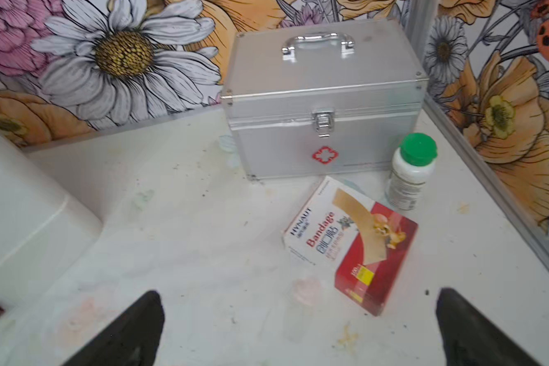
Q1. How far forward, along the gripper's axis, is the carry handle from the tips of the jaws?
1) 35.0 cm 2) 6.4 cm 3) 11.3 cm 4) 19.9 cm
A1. 1

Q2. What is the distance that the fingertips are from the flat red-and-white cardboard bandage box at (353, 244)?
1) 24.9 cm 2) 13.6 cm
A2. 1

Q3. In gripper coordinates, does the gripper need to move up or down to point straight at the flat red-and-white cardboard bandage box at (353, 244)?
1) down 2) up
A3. 1

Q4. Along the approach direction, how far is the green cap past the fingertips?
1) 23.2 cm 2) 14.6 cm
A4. 1

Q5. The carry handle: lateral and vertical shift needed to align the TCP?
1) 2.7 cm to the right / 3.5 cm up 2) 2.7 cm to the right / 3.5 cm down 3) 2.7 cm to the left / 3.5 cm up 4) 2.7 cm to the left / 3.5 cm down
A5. 1

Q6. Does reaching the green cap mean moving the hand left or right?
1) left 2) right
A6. 2

